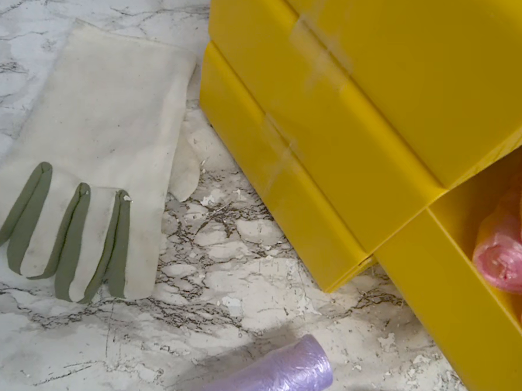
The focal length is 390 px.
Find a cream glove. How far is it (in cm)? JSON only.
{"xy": [100, 161], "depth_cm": 33.6}
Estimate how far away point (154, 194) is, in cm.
32.5
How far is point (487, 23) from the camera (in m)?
0.137
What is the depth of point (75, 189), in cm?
32.2
